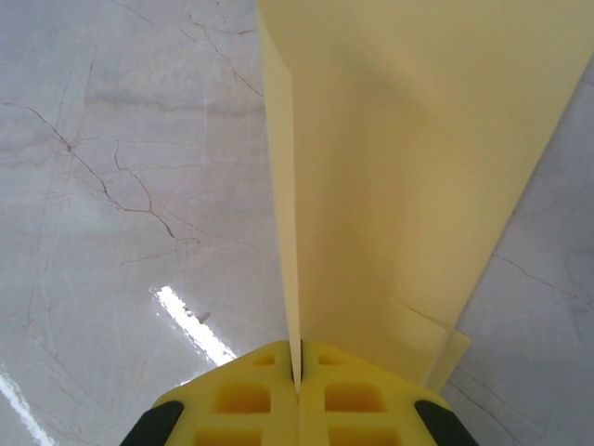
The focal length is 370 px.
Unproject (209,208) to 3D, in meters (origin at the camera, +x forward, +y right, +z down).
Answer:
(0.110, -0.025, -0.005)

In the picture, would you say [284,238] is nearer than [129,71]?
Yes

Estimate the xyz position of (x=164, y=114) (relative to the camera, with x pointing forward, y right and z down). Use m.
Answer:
(0.119, -0.042, -0.036)

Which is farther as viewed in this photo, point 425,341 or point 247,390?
point 425,341

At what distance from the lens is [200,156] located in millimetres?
114

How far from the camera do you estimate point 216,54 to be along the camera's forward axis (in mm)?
117

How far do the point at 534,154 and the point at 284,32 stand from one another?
0.08 m

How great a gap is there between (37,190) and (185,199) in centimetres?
5.7

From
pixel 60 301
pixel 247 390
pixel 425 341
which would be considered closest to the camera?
pixel 247 390

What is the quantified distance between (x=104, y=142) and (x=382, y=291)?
0.334 feet

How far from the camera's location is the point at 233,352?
0.337 ft

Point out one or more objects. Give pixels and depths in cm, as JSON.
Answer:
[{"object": "pale marbled tabletop", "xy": [111, 187], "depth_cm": 11.9}]

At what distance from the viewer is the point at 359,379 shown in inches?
2.80

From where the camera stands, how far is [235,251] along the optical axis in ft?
0.35

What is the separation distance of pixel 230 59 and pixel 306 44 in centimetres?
2.5

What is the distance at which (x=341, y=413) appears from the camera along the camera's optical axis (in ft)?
0.20

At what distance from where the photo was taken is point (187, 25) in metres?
0.12

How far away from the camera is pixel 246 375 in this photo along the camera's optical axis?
0.07 metres
